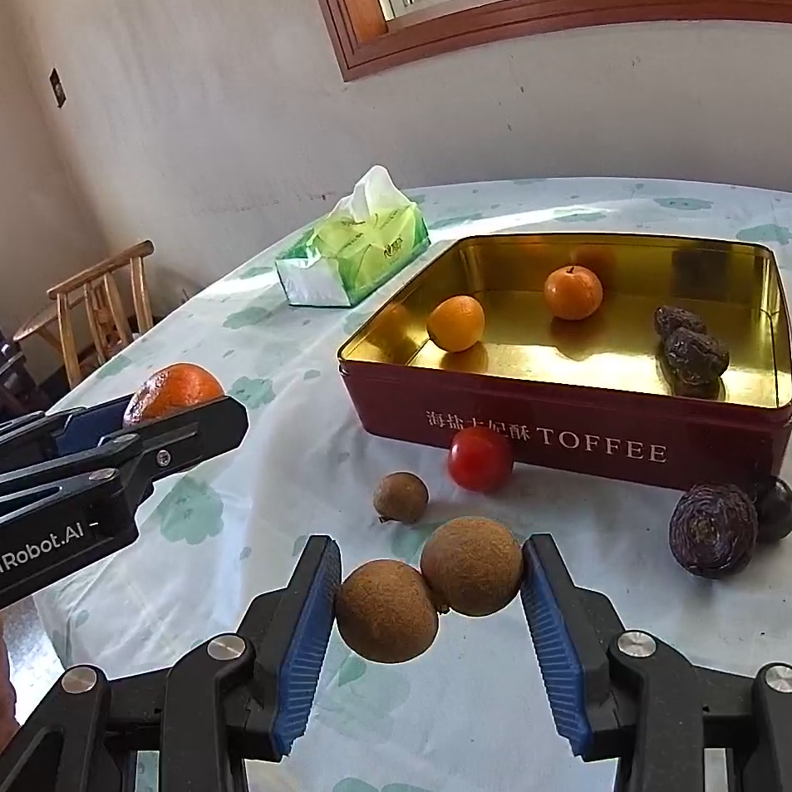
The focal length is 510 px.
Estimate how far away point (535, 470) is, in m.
0.246
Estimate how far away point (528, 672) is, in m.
0.168
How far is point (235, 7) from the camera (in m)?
0.839
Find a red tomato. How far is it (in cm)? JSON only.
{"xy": [480, 462], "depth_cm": 23.2}
